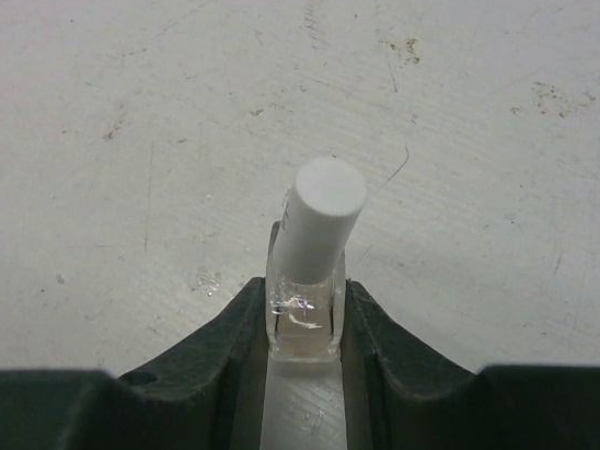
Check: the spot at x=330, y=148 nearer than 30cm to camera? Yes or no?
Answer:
Yes
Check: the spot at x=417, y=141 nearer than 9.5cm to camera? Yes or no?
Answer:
No
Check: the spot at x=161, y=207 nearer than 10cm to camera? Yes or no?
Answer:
No
